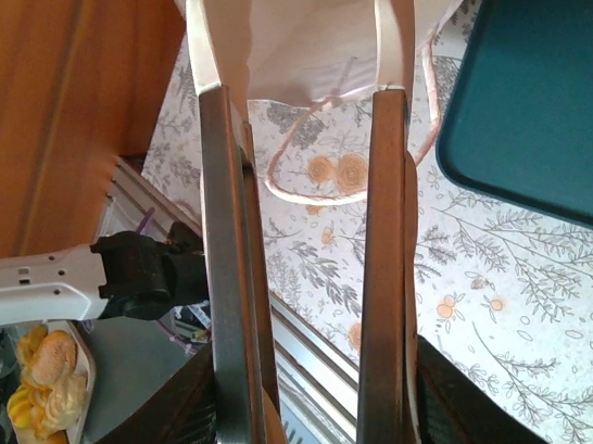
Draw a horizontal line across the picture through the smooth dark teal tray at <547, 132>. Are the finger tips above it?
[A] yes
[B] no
[B] no
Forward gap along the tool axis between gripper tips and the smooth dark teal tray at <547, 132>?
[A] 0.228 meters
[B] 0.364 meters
[A] 0.228 meters
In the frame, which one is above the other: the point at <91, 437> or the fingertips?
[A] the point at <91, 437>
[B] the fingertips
[B] the fingertips
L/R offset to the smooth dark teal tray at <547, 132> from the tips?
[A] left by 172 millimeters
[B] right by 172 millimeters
[B] right by 172 millimeters
